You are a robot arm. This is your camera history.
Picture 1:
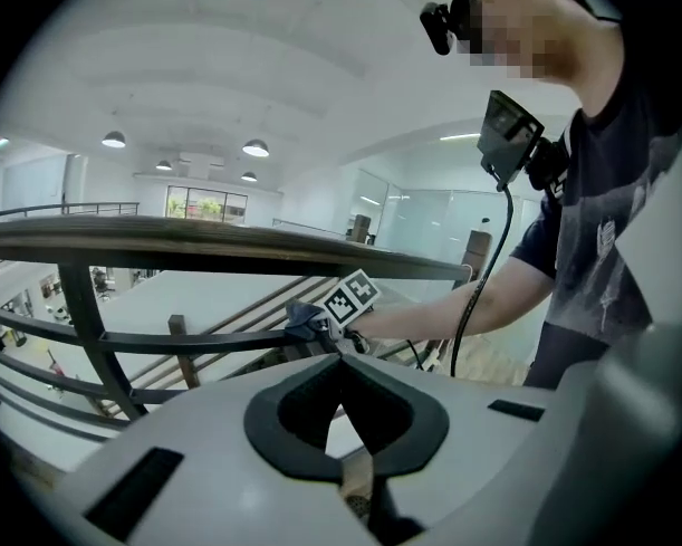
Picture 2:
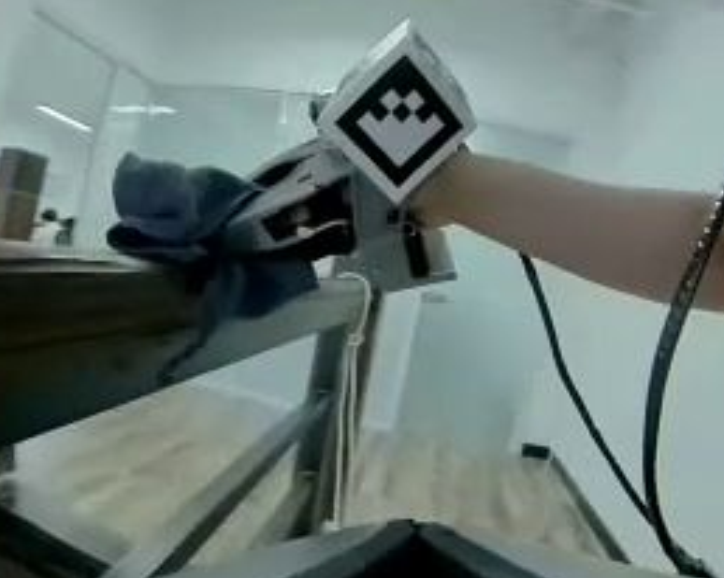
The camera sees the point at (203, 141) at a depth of three hundred fifteen centimetres.
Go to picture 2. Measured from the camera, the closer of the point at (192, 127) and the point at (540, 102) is the point at (540, 102).
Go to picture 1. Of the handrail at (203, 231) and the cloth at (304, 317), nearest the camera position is the handrail.
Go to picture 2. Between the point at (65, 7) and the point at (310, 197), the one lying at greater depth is the point at (65, 7).
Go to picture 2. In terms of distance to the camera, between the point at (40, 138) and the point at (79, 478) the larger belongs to the point at (40, 138).
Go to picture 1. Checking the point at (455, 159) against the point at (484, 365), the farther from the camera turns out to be the point at (455, 159).
